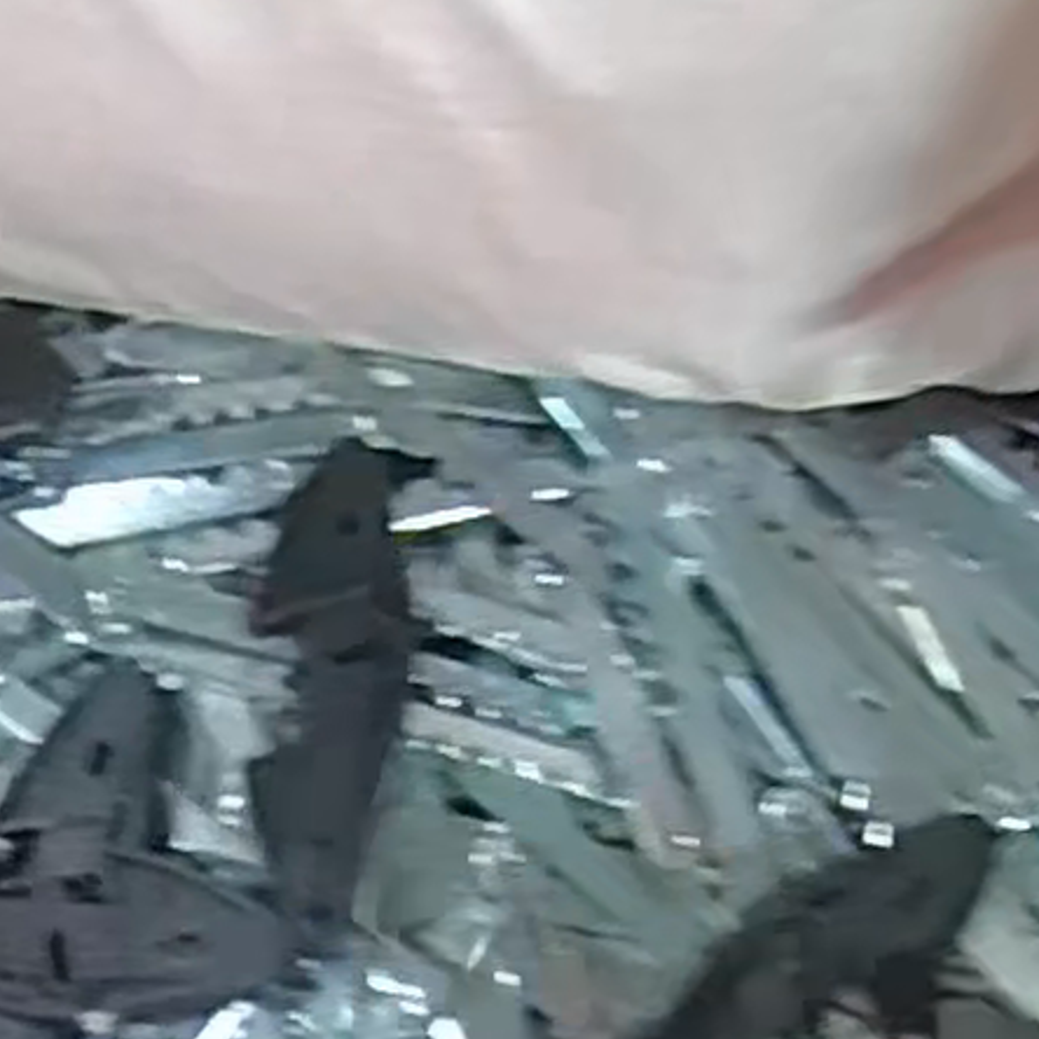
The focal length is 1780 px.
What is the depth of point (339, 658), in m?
0.430
